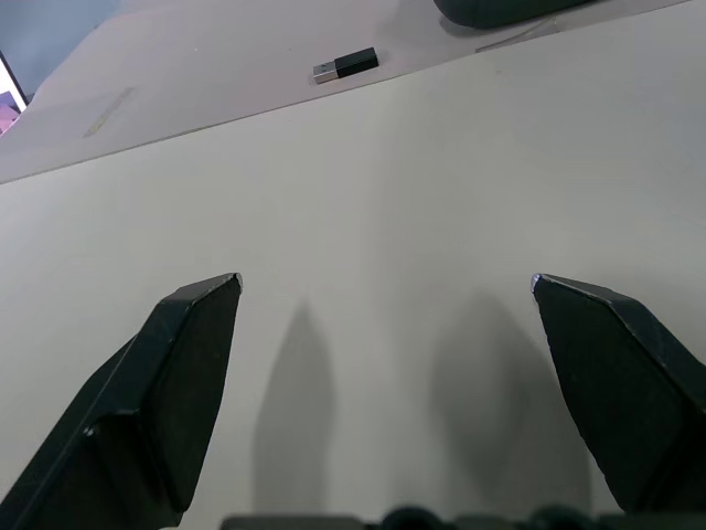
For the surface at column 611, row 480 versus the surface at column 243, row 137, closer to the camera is the surface at column 611, row 480.
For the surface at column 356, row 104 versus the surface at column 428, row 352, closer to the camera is the surface at column 428, row 352.
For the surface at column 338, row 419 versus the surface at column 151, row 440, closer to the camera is the surface at column 151, row 440.
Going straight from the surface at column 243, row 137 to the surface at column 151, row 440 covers 175 mm.
